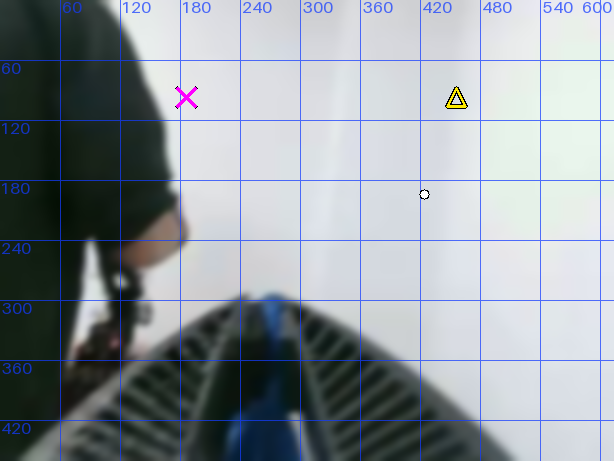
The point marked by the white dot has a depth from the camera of 1.118 metres.
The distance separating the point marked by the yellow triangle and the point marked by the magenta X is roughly 0.457 metres.
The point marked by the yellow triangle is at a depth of 1.101 metres.
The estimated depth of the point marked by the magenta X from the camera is 1.240 metres.
